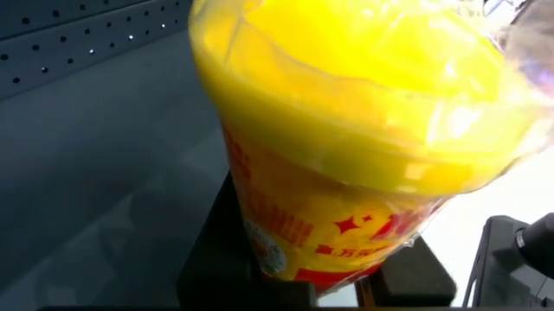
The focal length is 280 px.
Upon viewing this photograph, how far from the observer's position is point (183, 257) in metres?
0.213

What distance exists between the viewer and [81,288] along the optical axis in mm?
184

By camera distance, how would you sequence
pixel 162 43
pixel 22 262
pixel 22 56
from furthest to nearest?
pixel 162 43 > pixel 22 56 > pixel 22 262

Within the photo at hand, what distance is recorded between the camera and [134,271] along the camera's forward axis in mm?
199

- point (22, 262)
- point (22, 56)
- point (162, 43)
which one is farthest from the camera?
point (162, 43)

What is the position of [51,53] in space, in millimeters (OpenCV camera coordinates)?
(-217, -103, 268)

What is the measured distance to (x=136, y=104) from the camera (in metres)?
0.291

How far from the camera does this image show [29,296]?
0.174 metres

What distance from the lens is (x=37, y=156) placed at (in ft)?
0.750

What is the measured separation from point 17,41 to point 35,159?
0.358 feet

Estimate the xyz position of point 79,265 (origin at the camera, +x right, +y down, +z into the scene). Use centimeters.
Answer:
(-13.5, 7.2, 19.1)

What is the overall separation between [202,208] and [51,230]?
10.6 centimetres

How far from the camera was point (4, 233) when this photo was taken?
19.0 cm

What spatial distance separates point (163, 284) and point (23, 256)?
9.2cm

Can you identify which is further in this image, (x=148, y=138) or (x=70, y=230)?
(x=148, y=138)

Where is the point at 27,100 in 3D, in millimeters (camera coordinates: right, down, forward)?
(-231, -56, 258)

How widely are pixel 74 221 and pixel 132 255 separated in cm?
5.1

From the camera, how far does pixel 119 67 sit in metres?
0.319

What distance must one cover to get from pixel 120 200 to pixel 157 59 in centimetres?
20.0

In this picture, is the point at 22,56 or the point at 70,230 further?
the point at 22,56

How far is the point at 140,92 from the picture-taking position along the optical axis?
0.302 meters
